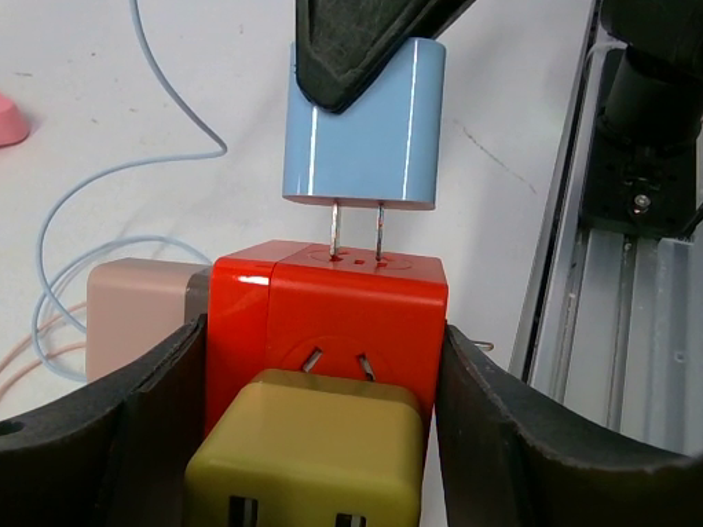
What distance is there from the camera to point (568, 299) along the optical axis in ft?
1.095

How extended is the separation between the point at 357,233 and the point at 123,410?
0.303 metres

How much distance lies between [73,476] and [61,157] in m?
0.467

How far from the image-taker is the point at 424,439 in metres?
0.122

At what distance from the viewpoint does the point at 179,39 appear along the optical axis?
0.564 metres

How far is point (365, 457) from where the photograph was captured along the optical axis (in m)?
0.093

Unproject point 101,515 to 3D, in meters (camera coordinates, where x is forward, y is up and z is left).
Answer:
(0.076, -0.036, 0.036)

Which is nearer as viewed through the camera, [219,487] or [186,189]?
[219,487]

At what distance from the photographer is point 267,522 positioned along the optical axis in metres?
0.089

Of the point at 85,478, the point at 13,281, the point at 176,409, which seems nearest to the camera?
the point at 85,478

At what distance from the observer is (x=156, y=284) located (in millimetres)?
155

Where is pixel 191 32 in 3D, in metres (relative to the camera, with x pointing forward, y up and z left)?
(0.571, 0.246, 0.170)

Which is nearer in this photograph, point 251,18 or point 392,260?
point 392,260

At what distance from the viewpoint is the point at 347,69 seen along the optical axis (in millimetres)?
132

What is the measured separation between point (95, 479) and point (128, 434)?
0.037 feet

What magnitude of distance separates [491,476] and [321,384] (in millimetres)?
46

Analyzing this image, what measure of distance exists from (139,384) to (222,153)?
37.3cm

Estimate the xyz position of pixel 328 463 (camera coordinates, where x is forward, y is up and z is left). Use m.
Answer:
(0.090, -0.034, 0.004)

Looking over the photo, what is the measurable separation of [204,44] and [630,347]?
482mm

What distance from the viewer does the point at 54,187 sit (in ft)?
1.449

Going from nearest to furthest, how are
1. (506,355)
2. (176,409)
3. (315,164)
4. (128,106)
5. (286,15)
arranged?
(176,409) < (315,164) < (506,355) < (128,106) < (286,15)

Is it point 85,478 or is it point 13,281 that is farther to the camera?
point 13,281

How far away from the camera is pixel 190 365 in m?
0.118
